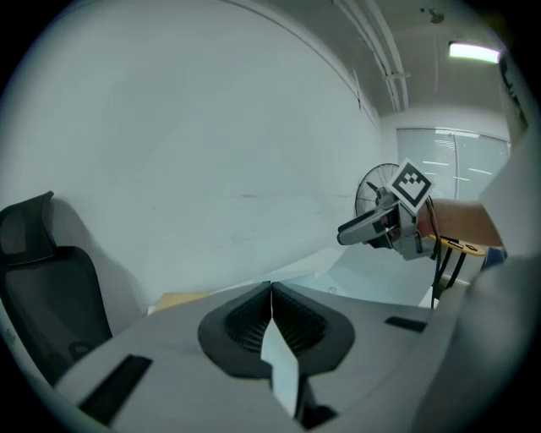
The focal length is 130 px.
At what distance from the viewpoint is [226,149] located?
14.63 inches

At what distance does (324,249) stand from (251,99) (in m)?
0.845

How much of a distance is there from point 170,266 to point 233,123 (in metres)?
0.513

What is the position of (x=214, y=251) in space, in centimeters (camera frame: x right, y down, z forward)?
(-19.0, 11.7, 41.3)

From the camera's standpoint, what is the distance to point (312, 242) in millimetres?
732

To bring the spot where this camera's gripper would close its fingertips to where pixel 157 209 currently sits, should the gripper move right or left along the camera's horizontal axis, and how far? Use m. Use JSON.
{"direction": "left", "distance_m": 0.323}

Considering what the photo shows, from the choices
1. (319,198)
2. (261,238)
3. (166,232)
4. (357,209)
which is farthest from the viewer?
(357,209)

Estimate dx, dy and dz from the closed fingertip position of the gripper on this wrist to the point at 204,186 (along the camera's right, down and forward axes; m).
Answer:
(-0.205, -0.150, 0.250)

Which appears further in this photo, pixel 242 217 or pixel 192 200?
pixel 242 217

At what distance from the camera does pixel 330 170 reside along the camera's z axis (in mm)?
728

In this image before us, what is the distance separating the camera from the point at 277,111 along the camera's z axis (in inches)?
17.30

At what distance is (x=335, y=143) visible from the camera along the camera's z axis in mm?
721

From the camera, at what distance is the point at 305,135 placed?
0.555 m

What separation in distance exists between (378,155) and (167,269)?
2603mm

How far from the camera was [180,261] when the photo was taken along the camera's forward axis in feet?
1.149

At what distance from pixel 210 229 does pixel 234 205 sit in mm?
112

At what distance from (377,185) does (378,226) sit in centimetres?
125.3

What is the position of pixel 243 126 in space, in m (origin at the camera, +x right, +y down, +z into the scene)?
(-0.091, -0.316, 0.380)

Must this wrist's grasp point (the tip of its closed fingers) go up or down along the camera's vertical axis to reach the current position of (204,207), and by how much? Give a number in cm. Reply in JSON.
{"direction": "up", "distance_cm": 8.5}

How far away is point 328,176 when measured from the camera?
726mm

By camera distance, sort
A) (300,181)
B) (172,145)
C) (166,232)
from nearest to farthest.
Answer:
(172,145) < (166,232) < (300,181)

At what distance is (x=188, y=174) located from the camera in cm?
32.5

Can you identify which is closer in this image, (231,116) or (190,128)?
(190,128)

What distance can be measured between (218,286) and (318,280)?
0.399 m

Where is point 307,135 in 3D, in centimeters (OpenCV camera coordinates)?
(19.0, -41.3, 56.2)

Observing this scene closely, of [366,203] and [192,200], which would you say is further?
[366,203]

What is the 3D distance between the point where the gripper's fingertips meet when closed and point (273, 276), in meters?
0.330
